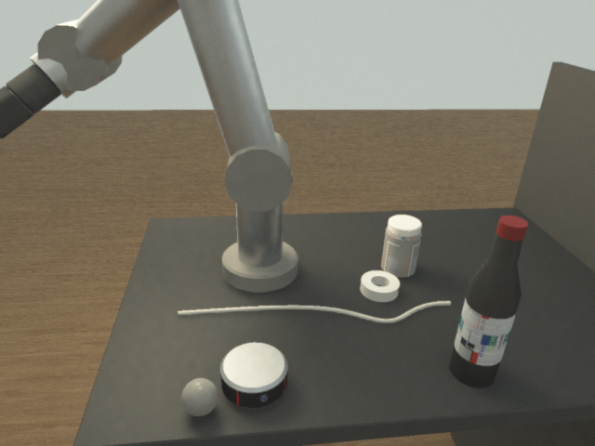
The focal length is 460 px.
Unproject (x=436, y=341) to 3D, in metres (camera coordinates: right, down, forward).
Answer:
(0.205, 0.174, 0.683)

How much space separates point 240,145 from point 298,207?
2.251 metres

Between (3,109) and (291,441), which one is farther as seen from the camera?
(3,109)

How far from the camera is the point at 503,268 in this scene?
536 millimetres

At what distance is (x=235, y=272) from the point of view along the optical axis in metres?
0.767

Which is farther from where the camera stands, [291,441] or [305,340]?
[305,340]

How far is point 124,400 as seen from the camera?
572 millimetres

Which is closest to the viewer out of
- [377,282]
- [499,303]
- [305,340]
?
[499,303]

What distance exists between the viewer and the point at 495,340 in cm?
56.8

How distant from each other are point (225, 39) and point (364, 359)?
18.59 inches

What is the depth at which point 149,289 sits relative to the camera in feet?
2.540

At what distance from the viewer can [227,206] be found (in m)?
2.911

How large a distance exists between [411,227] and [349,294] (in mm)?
154

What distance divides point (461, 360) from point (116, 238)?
89.34 inches

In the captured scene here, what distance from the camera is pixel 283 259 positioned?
80.3 cm

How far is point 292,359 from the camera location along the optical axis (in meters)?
0.643

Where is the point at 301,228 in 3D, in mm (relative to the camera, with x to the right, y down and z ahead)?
(9, 11, 979)

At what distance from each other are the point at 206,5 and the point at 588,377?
27.78 inches

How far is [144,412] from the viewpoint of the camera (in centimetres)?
55.9

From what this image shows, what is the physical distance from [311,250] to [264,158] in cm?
28.1

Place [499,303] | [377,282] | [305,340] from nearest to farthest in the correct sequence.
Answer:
[499,303], [305,340], [377,282]

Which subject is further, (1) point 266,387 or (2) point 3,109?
(2) point 3,109

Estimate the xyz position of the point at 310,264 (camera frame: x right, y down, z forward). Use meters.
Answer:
(0.025, 0.076, 0.856)
